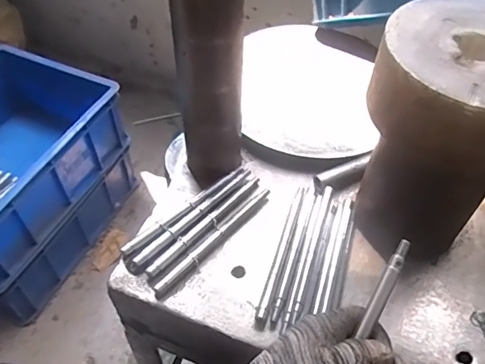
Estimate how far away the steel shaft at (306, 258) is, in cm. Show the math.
Opposite edges: (328, 186), (287, 327)
Actual size ≈ 14.8 cm
Apparent size = √((328 − 287)² + (327 − 186)²) = 147 px
Focal length ≈ 460 px
Distance = focal length × actual size ÷ apparent size = 460 × 14.8 ÷ 147 = 46.3 cm
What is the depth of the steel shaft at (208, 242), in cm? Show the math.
Opposite edges: (154, 295), (269, 191)
Actual size ≈ 16.3 cm
Apparent size = √((269 − 154)² + (295 − 191)²) = 155 px
Distance = focal length × actual size ÷ apparent size = 460 × 16.3 ÷ 155 = 48.4 cm
